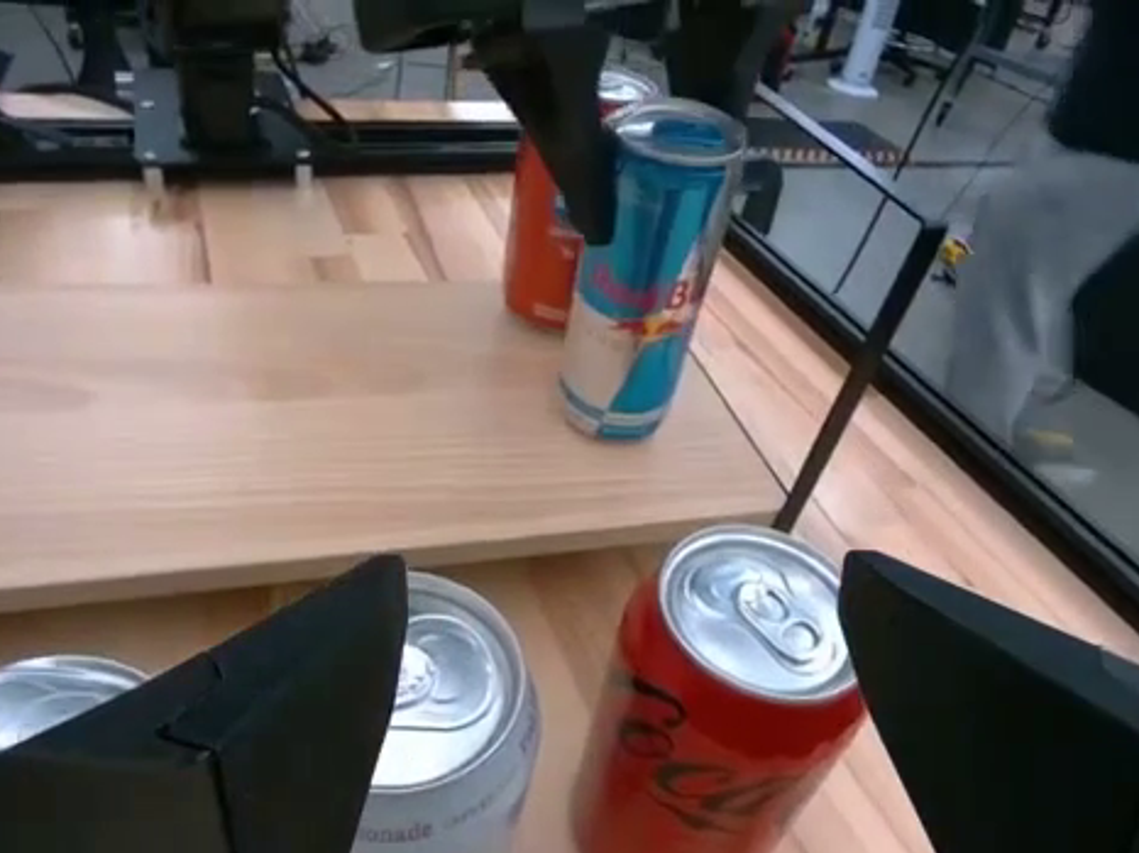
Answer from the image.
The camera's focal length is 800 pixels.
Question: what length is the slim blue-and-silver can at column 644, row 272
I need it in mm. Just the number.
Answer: 138

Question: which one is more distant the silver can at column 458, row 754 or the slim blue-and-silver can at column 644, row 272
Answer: slim blue-and-silver can

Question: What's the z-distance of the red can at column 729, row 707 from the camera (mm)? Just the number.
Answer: 176

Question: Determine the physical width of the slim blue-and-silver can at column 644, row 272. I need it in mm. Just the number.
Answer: 50

